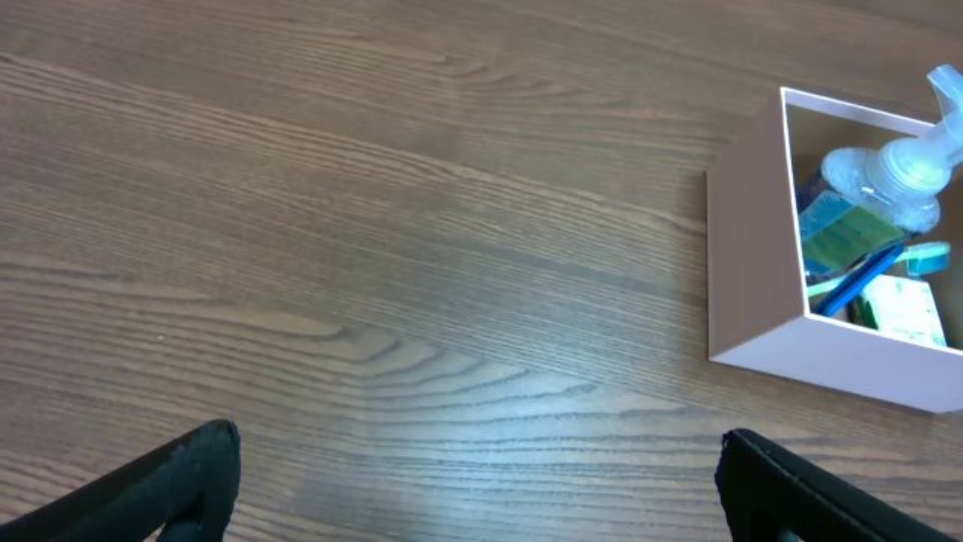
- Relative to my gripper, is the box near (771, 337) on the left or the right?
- right
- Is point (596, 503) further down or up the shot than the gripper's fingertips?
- down
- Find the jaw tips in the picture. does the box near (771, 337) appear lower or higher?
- higher
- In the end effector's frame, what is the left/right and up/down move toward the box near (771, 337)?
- right: 18.3 cm; down: 10.1 cm
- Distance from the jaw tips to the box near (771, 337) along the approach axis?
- about 18.8 cm
